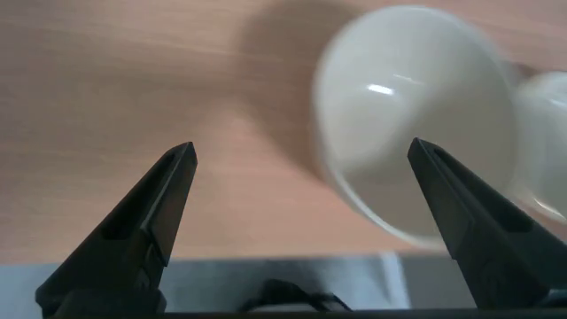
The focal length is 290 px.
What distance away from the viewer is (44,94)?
18.5 cm

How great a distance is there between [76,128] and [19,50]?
0.06m

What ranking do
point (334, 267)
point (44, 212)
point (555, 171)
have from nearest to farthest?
point (44, 212) < point (555, 171) < point (334, 267)

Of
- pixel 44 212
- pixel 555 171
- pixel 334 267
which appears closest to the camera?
pixel 44 212

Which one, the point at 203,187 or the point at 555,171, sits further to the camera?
the point at 555,171

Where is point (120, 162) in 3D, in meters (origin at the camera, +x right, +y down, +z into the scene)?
(-0.110, 0.000, 0.195)

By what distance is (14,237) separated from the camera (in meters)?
0.18

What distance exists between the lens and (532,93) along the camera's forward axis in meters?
0.27

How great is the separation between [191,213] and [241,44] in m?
0.13

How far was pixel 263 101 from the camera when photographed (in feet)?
0.72

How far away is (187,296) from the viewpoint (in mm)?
898

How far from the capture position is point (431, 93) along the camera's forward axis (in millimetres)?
214

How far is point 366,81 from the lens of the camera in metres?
0.21

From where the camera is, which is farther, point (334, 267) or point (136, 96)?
point (334, 267)

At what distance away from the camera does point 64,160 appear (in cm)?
18.7

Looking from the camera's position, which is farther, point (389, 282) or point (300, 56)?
point (389, 282)

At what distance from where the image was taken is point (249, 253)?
8.30 inches

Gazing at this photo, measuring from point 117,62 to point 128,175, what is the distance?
0.256 feet

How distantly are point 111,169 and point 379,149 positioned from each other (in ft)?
0.63

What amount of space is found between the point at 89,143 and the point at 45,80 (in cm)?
4.8

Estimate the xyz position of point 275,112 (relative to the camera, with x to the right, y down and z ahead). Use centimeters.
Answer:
(-0.6, -3.9, 22.1)

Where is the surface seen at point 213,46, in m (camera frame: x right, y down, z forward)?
(-0.051, -0.086, 0.211)

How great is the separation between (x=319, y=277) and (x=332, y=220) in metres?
0.85
